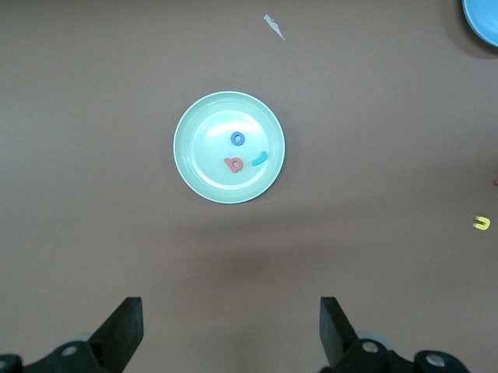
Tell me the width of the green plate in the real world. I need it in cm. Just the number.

20

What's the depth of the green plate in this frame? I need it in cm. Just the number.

55

